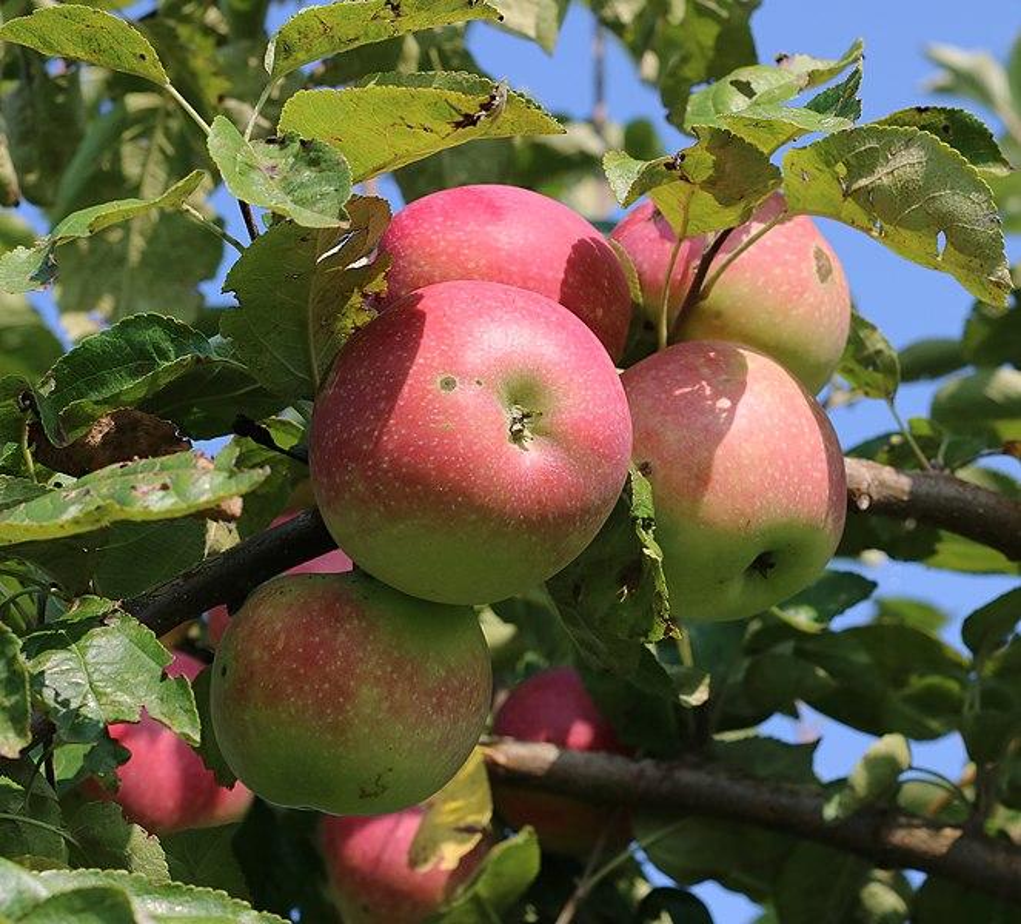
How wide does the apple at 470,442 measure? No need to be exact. ~8 cm
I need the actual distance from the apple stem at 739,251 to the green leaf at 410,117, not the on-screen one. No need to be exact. ~12 cm
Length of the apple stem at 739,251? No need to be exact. ~3 cm
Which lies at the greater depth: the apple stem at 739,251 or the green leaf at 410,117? The apple stem
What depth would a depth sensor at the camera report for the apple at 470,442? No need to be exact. ~56 cm
